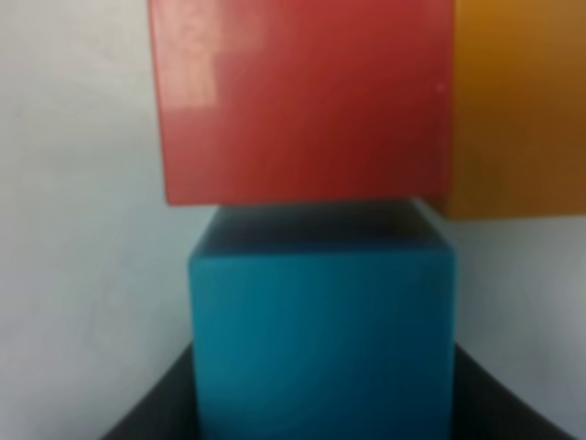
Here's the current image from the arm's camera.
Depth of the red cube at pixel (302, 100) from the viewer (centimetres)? 8 cm
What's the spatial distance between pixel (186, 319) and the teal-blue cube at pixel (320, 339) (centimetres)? 4 cm
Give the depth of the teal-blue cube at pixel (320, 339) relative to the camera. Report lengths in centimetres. 8 cm
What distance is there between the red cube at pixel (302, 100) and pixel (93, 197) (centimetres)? 5 cm
